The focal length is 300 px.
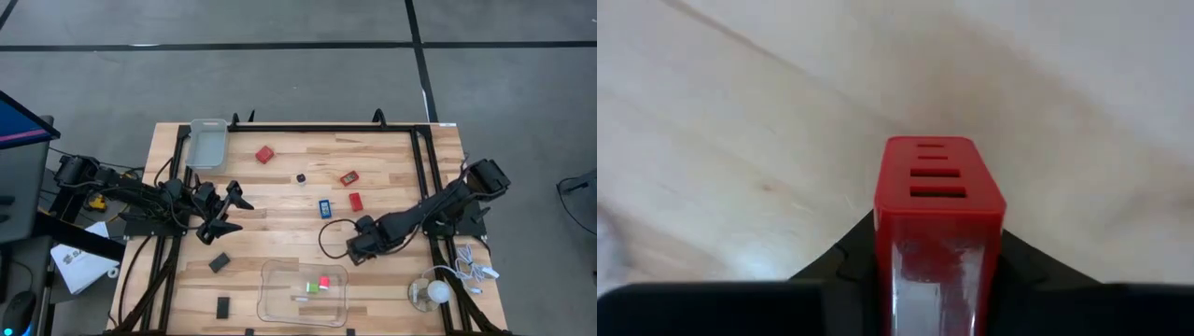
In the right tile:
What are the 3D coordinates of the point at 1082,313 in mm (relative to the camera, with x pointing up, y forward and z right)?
(-21, 43, 27)

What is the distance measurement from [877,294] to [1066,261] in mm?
97

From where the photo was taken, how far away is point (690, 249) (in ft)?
0.450

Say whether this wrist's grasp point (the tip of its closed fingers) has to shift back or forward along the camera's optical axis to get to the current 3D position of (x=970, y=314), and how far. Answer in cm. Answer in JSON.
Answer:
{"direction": "back", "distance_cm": 3.4}

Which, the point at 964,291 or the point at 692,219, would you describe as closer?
the point at 964,291

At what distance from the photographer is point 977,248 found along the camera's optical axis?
0.220ft

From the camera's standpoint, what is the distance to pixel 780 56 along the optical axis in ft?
0.348

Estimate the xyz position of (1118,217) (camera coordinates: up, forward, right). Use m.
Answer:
(-0.019, 0.120, 0.090)

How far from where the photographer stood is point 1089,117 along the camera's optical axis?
0.108 metres

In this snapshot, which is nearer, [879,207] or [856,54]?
[879,207]

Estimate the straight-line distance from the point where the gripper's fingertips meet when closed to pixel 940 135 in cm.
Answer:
3.2

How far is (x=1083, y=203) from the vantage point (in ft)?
0.391

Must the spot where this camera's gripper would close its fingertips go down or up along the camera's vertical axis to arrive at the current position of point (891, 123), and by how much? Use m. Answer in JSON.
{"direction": "up", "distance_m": 0.036}

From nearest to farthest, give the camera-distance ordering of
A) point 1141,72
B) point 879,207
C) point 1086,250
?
1. point 879,207
2. point 1141,72
3. point 1086,250

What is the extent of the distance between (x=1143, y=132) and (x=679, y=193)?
185 millimetres

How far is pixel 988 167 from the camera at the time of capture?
0.116 m

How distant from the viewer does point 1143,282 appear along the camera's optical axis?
0.130 meters

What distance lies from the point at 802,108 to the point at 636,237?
0.333 feet

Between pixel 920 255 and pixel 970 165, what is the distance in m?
0.032

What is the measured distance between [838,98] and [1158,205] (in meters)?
0.130

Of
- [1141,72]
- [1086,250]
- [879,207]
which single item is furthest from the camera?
[1086,250]

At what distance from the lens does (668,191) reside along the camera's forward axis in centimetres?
12.8

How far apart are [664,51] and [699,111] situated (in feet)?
0.075

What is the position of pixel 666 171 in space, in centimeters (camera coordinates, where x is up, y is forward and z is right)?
(0.0, 12.4, -9.5)

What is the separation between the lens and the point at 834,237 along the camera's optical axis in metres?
0.131

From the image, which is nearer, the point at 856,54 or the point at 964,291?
the point at 964,291

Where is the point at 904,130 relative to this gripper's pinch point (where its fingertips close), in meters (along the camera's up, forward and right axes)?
(0.033, 0.004, -0.007)
